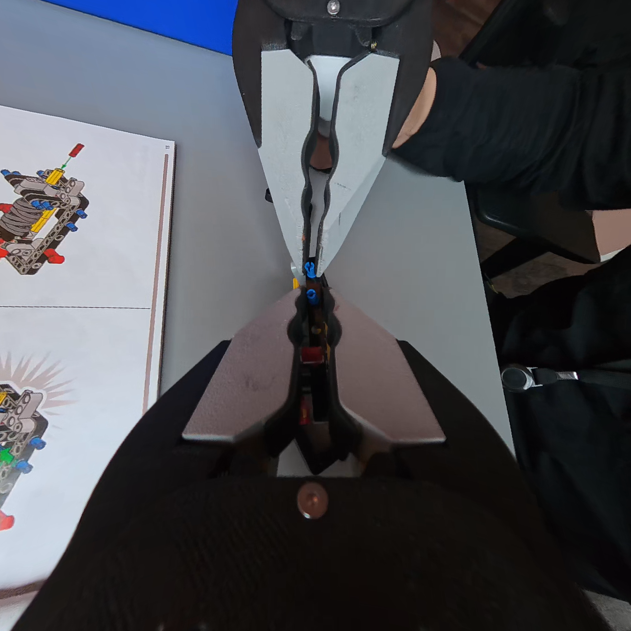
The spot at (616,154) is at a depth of 9.9 in.
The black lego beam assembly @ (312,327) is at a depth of 5.3 in.
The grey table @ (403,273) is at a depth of 9.6 in.
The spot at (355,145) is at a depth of 4.9 in.
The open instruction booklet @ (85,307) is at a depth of 6.0 in.
